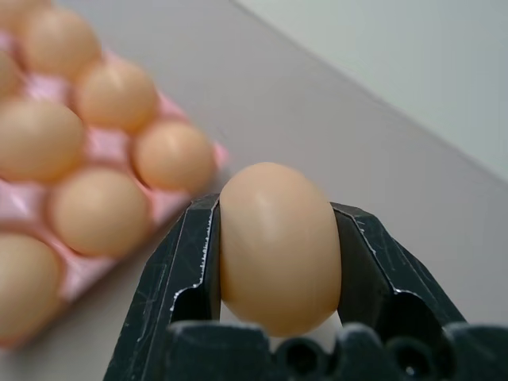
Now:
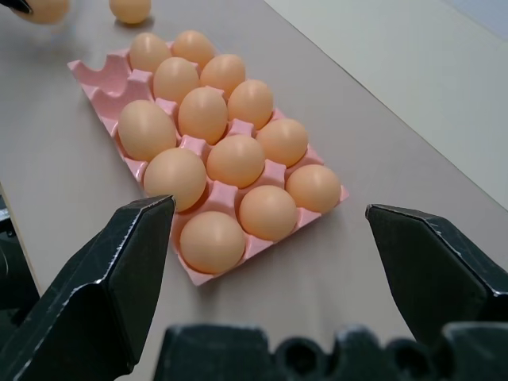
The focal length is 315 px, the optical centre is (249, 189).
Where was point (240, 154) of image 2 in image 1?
[36, 130]
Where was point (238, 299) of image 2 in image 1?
[80, 357]
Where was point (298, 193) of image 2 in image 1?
[150, 169]
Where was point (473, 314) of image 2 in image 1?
on the gripper
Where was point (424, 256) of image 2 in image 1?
on the gripper
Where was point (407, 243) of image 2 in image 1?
on the gripper
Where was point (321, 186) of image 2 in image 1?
[181, 152]
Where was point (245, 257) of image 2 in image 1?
[68, 296]
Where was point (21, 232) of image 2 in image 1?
out of view
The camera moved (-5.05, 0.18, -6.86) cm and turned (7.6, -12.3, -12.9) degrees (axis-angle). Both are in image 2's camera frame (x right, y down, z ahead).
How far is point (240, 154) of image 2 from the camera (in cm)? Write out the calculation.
In image 1: (36, 130)
Lens distortion: small
With the camera's turn undone = (36, 130) rotated by (-7.6, 12.3, 12.9) degrees = (137, 143)
Disparity in x = 137 − 240 = -103 px
Pixels from centre = 137 − 249 = -112 px
Depth = (focal length × move right − pixels from centre × move ahead) / disparity = (315 × (-5.05) − (-112) × (-6.86)) / (-103) = (-1590.75 − 768.32) / (-103) = -2359.07 / (-103) = 22.9 cm
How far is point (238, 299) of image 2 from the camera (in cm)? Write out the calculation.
In image 1: (80, 357)
Lens distortion: small
With the camera's turn undone = (80, 357) rotated by (-7.6, 12.3, 12.9) degrees = (115, 359)
Disparity in x = 115 − 238 = -123 px
Pixels from centre = 115 − 249 = -134 px
Depth = (focal length × move right − pixels from centre × move ahead) / disparity = (315 × (-5.05) − (-134) × (-6.86)) / (-123) = (-1590.75 − 919.24) / (-123) = -2509.99 / (-123) = 20.4 cm
